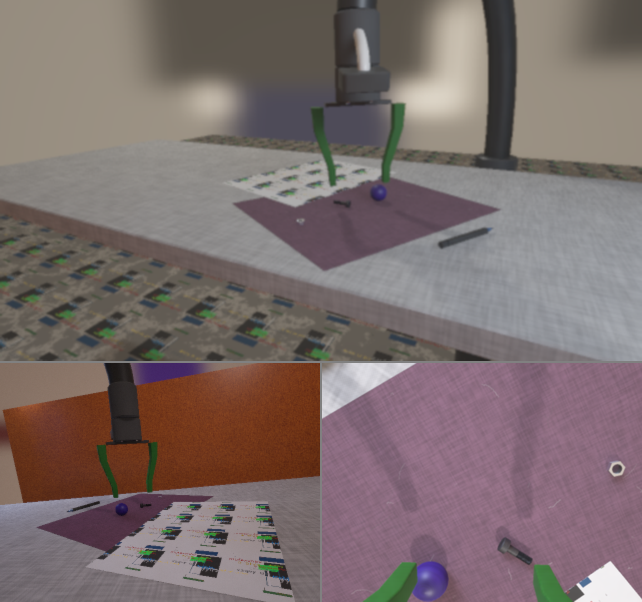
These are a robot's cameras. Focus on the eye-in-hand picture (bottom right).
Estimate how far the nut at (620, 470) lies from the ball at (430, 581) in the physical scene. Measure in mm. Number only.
153

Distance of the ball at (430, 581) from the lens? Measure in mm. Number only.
173

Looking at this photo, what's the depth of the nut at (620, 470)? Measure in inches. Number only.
6.6

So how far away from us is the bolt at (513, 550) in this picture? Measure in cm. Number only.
18.1

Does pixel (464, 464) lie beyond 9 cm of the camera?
yes

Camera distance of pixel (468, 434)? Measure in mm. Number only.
176

